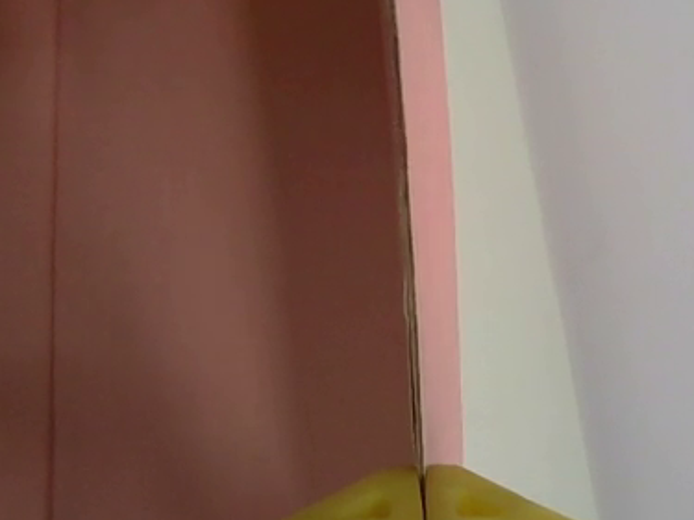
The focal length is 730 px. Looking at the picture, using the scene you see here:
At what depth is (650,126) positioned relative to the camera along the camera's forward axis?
481 mm

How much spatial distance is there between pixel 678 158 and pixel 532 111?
0.108 m

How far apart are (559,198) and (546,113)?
6.4 cm

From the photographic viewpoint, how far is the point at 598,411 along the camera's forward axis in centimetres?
56.3

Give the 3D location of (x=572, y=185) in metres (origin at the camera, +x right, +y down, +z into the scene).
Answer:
(0.167, -0.055, 0.520)

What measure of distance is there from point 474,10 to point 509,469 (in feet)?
0.950

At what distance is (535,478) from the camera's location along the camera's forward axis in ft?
1.545

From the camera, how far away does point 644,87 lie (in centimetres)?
47.5

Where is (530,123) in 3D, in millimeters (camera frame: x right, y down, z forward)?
(136, -101, 522)

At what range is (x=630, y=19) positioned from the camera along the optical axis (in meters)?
0.466

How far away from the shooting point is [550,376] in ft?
1.699

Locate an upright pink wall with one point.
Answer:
[435,208]

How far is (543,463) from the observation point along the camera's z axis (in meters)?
0.486

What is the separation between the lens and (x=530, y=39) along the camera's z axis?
503 mm

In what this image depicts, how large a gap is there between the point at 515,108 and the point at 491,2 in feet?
0.251
